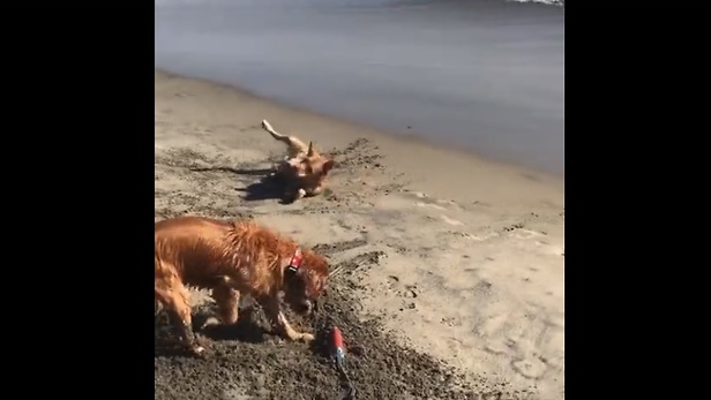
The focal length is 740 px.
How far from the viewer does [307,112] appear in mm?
11227

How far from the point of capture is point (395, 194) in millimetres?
8458

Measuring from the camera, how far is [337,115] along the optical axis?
1093 centimetres

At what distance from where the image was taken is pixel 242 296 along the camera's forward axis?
5937 millimetres

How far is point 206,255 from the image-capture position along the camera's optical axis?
218 inches

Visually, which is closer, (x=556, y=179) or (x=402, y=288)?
(x=402, y=288)

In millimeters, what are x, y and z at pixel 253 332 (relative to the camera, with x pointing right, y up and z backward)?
(-828, -1076, -6030)

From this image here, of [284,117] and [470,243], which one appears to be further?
[284,117]

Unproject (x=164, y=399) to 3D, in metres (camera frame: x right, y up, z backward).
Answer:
(-1.38, -1.44, -5.38)

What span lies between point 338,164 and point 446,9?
25.7ft

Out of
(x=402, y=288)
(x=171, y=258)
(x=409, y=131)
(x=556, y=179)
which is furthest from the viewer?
(x=409, y=131)

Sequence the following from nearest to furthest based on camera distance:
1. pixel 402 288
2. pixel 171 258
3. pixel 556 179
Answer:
pixel 171 258
pixel 402 288
pixel 556 179

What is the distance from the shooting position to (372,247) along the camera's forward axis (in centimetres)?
732

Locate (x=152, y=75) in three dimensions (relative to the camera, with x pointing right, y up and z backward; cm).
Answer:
(-156, 96, -572)

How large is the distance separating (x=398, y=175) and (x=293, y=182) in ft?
4.26

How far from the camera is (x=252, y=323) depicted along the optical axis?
20.0ft

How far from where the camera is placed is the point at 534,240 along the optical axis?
7.32 metres

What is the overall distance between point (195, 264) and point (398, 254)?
2.30 metres

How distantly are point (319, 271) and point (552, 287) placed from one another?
2.12 metres

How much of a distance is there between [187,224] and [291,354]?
131cm

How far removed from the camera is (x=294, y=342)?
5.97m

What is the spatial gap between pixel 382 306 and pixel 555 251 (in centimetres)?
184

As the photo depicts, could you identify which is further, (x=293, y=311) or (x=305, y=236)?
(x=305, y=236)
